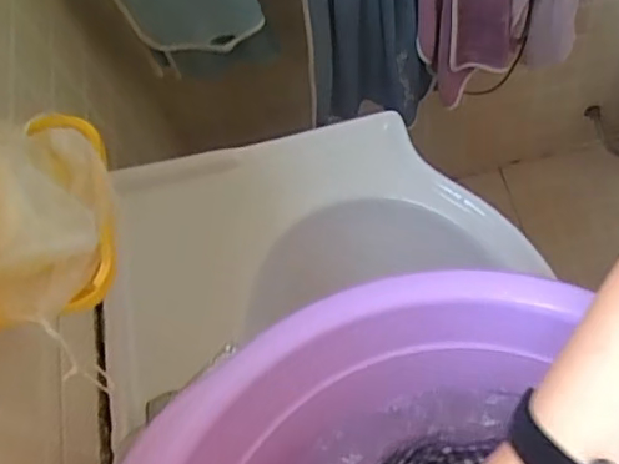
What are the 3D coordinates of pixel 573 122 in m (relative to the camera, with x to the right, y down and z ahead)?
(0.540, -0.222, 1.359)

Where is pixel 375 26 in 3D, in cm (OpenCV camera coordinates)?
(8.1, -25.6, 84.4)

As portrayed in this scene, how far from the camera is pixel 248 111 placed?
1.140 meters

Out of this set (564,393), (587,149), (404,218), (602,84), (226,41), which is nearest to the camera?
(564,393)

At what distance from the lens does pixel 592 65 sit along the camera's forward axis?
1.215 m

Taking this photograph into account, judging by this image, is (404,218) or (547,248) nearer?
(404,218)

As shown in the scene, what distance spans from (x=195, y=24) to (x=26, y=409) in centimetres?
45.9

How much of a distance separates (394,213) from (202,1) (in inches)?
12.75

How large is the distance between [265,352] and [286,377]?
25 millimetres

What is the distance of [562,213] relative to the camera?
53.17 inches

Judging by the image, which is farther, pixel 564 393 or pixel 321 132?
pixel 321 132

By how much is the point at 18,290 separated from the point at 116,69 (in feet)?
1.781

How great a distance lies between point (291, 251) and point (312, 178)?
0.077 metres

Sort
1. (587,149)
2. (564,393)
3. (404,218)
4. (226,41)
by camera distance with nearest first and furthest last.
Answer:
(564,393) → (404,218) → (226,41) → (587,149)

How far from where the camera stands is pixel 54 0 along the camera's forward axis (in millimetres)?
779

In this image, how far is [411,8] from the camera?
2.683ft

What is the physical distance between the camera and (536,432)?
34.6 cm

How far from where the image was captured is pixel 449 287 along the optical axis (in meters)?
0.460

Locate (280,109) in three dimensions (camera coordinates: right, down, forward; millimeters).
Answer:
(-47, -202, 1141)

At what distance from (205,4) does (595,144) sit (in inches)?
37.51

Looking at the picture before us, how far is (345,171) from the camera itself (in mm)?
700

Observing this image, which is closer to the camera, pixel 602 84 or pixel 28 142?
pixel 28 142

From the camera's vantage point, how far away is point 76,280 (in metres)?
0.443
